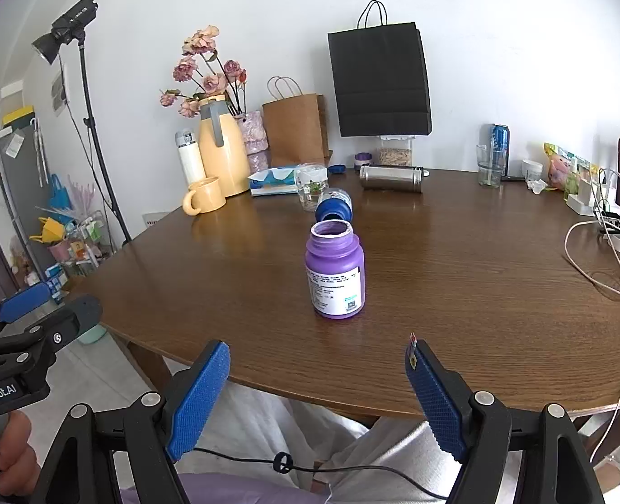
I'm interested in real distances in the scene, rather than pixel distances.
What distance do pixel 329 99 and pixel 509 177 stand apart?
605 millimetres

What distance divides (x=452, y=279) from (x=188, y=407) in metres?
0.339

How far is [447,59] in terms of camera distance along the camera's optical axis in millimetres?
590

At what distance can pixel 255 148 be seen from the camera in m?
0.866

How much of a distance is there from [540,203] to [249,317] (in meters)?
0.691

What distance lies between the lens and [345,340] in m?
0.272

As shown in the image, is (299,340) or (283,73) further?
(283,73)

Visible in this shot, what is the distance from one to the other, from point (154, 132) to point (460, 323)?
4.468 feet

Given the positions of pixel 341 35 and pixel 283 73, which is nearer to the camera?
pixel 341 35

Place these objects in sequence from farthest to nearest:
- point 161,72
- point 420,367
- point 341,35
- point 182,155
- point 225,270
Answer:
point 161,72, point 182,155, point 341,35, point 225,270, point 420,367

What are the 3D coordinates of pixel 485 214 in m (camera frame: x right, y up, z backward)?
(0.349, 0.080, -0.474)

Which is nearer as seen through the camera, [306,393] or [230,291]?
[306,393]

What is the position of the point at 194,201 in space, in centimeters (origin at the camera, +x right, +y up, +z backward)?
(-29.9, 13.2, -67.0)

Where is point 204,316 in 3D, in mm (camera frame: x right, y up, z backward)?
(-137, -82, -336)

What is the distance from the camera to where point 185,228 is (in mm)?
622

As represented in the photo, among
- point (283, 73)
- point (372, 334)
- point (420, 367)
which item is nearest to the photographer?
point (420, 367)

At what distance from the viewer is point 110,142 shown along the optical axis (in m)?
1.191

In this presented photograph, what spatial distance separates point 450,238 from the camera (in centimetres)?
41.1

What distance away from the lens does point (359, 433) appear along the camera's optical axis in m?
0.546

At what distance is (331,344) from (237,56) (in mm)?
984

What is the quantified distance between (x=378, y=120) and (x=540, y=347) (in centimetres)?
64.6

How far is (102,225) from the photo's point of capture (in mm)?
1605

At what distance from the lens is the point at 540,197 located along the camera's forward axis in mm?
532
